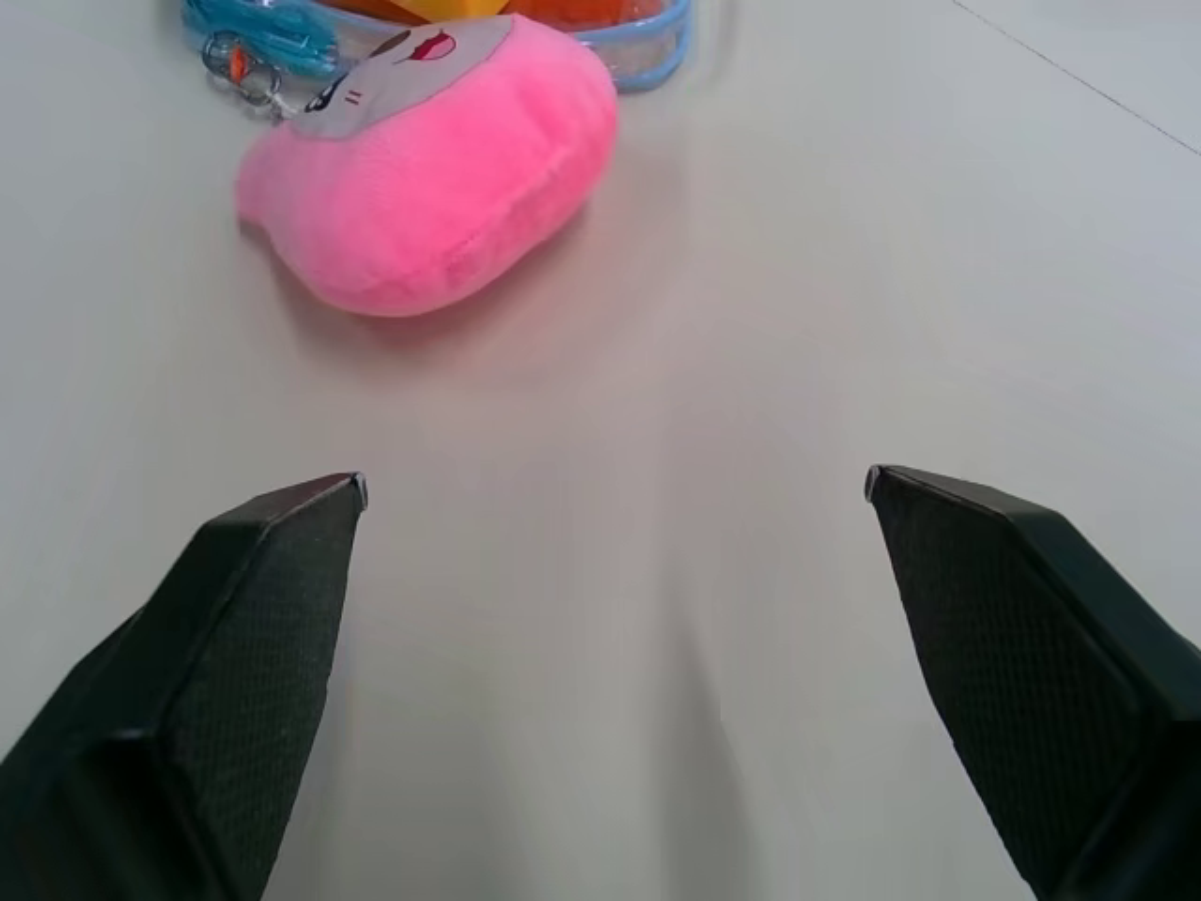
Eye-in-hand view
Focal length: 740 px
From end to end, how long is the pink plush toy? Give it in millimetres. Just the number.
97
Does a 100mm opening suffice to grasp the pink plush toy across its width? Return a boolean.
True
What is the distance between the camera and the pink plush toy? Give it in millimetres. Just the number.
169
